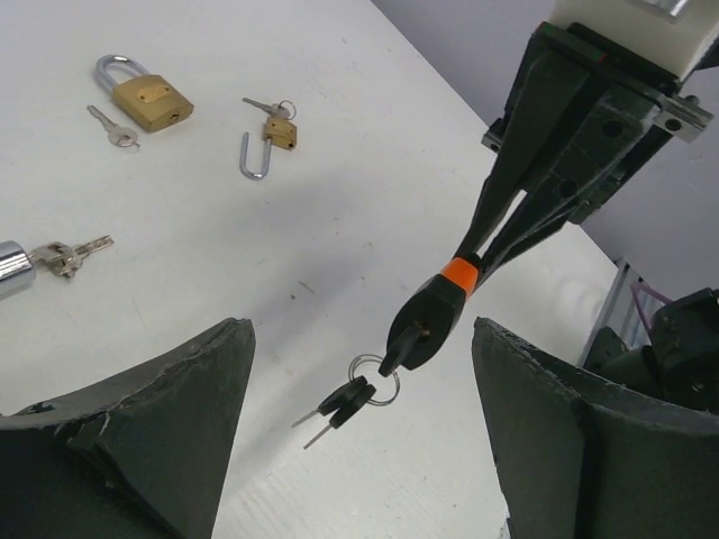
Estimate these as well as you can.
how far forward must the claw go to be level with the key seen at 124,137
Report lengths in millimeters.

208 millimeters

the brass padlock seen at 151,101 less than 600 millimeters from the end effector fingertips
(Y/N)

Y

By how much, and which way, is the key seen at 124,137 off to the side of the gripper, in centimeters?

Left 18.2 centimeters

